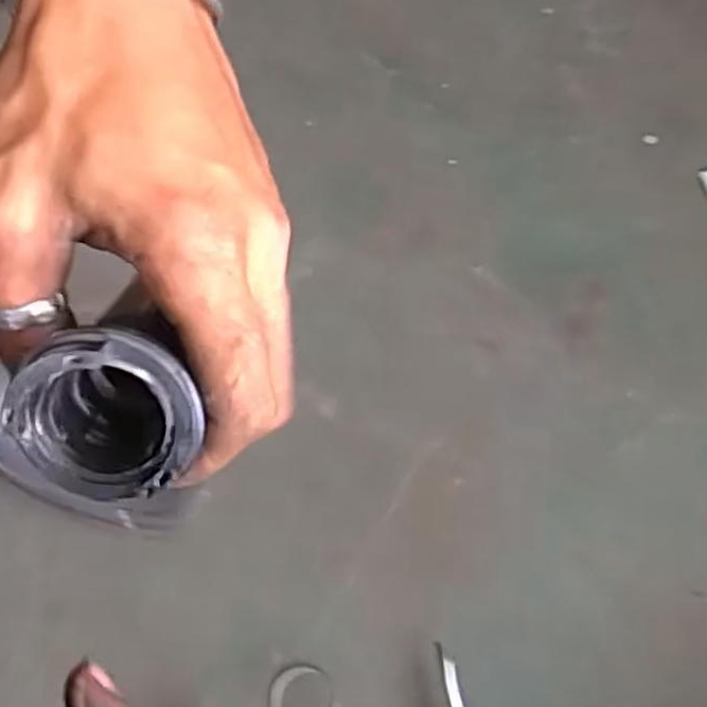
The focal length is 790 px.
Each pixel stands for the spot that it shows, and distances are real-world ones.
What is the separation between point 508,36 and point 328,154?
176 millimetres

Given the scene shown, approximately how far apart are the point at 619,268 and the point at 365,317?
0.177 metres

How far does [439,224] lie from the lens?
1.817ft

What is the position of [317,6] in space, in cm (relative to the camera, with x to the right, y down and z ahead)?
(-2.9, -27.8, 62.2)

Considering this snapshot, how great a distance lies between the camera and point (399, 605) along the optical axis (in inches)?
18.17

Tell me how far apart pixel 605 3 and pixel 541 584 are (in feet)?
1.487

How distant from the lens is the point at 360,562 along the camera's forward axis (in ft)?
1.550

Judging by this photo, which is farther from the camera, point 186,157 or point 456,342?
point 456,342

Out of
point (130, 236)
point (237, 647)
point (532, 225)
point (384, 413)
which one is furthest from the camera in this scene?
point (532, 225)

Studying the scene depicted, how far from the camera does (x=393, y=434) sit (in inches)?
19.52

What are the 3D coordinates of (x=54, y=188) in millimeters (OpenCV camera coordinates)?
(-70, -39, 181)

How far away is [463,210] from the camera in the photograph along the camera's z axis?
0.557m

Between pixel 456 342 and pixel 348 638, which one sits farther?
pixel 456 342

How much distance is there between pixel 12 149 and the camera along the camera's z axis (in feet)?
0.587

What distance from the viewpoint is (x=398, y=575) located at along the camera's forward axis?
0.469m

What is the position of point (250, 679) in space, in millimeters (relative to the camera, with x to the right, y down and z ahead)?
(-57, 180, 442)

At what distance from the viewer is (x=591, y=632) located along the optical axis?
45.6 centimetres

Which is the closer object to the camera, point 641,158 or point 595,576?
point 595,576

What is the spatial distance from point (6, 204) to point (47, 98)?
2.6 centimetres

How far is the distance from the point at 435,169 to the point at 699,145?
19.1cm

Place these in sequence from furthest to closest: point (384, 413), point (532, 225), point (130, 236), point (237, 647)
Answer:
point (532, 225) > point (384, 413) > point (237, 647) > point (130, 236)

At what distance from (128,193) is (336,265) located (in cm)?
36.8

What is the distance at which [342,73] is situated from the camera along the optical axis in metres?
0.595
